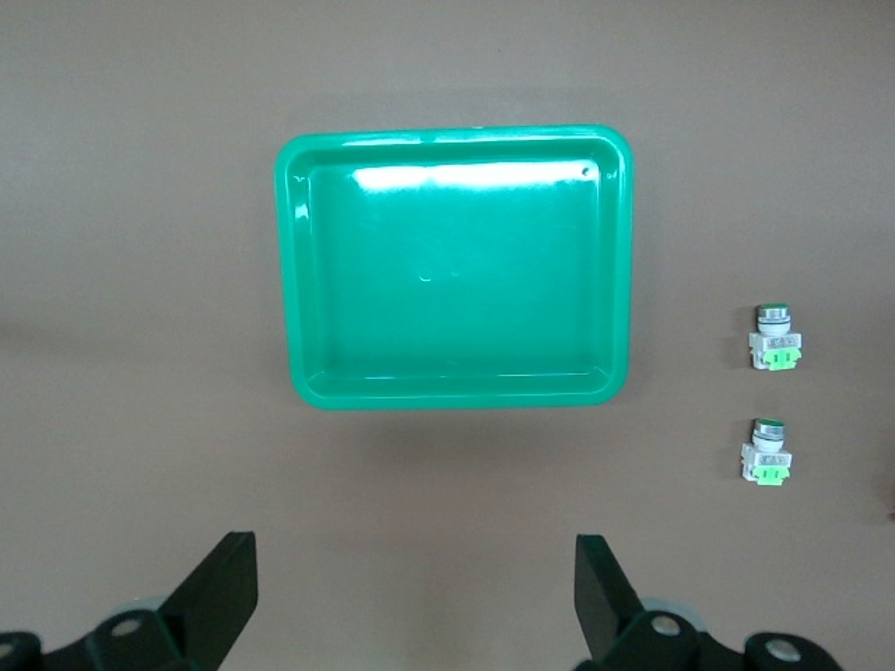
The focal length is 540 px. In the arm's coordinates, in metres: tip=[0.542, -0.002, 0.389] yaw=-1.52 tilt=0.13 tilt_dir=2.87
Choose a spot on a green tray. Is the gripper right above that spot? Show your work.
Green tray: at (457, 259)
Spot straight below the gripper: (457, 321)
Offset right in the picture ≈ 0.001 m
Offset up in the picture ≈ 0.063 m
Picture right, in the arm's axes = (cos(yaw), sin(yaw)) = (cos(-1.52), sin(-1.52)) = (0.051, -0.999)
Picture up, in the arm's axes = (-sin(yaw), cos(yaw)) = (0.999, 0.051)
Move = offset right * picture right + offset up * picture up = 0.001 * (0.051, -0.999) + 0.063 * (0.999, 0.051) = (0.063, 0.002) m
Goal = tip + move = (0.542, -0.002) + (0.063, 0.002) = (0.605, 0.000) m
Length of the move = sqrt(0.063^2 + 0.002^2) = 0.063 m
Lined up (within 0.02 m)? 0.063 >= 0.02, so no
